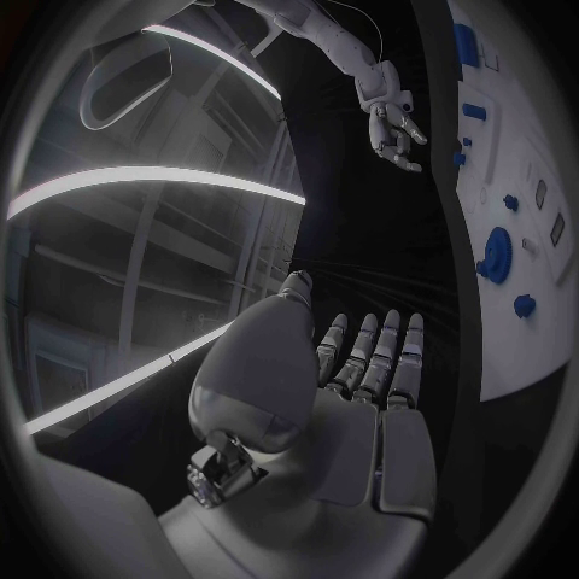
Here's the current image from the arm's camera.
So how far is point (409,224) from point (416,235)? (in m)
0.095 meters.

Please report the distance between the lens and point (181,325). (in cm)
211.8 centimeters.

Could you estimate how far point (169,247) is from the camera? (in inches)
65.0 inches.

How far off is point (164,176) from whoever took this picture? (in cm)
96.9 centimeters.

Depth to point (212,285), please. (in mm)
2465 millimeters.

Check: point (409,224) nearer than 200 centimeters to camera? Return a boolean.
True

